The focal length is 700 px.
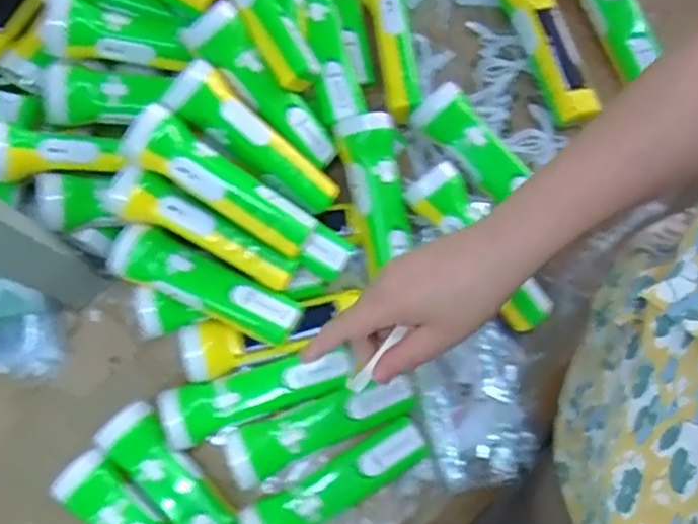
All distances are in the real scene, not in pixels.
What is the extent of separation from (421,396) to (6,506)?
1.319ft

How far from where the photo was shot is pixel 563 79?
0.720 meters

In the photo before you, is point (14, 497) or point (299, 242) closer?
point (299, 242)

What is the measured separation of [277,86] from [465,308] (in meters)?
0.308

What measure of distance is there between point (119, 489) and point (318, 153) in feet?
1.161

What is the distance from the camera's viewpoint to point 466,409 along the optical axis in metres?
0.658

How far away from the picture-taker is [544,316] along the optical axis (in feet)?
2.225

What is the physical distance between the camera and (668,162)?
1.295ft

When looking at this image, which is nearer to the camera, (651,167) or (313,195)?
(651,167)

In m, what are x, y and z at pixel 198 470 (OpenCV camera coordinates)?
(-0.138, 0.190, 0.646)

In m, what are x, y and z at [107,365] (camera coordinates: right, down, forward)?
(-0.237, 0.101, 0.693)

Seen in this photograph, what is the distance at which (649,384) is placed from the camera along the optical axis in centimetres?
31.4

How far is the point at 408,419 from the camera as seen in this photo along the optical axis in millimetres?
647

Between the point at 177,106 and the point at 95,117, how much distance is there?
8.5 centimetres

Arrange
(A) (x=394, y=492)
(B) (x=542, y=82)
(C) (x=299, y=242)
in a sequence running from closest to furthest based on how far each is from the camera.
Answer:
(C) (x=299, y=242) → (A) (x=394, y=492) → (B) (x=542, y=82)

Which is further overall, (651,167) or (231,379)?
(231,379)

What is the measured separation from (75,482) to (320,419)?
8.77 inches

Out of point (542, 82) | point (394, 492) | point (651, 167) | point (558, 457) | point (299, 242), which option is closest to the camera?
point (651, 167)

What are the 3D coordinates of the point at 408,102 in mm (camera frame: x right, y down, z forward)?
(59, -158, 689)

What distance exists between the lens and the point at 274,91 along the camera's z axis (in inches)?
24.96

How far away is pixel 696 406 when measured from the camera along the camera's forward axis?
0.286 m

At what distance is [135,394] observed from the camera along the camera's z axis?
68.6cm

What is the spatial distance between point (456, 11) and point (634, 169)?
0.450m
